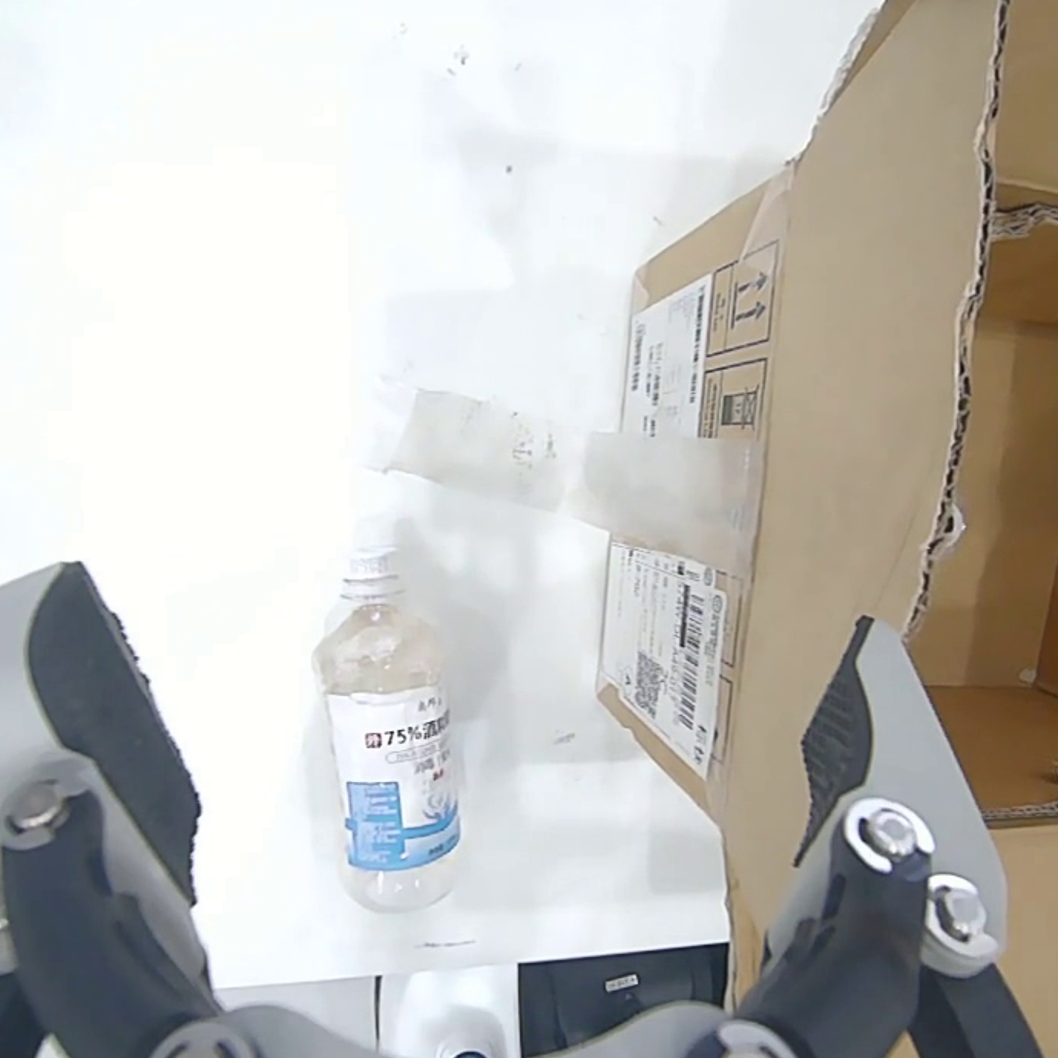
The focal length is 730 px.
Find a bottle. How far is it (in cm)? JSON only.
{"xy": [381, 664], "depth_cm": 34.8}
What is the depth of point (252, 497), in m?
0.377
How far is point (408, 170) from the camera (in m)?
0.358
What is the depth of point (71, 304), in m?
0.346
